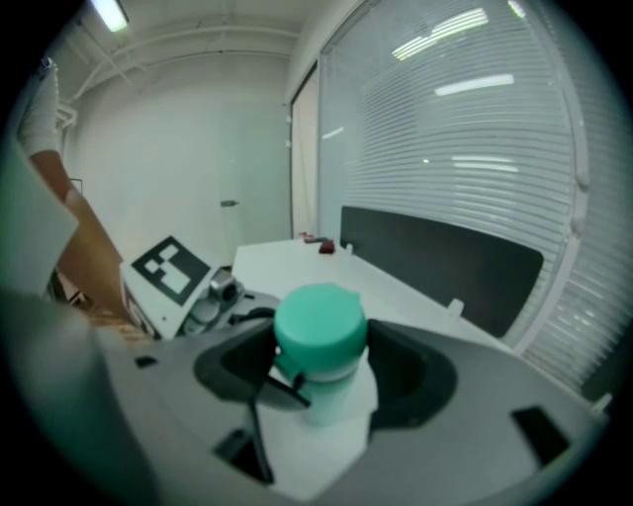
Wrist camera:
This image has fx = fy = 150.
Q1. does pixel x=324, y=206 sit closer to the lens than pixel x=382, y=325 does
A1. no

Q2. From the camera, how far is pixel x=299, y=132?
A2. 1.819m

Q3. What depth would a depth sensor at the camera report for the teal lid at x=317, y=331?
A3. 0.072m

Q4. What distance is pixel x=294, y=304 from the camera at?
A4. 0.089m

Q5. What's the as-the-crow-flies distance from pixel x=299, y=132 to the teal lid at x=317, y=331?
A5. 2.465m

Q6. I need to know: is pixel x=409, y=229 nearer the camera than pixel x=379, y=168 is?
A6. yes

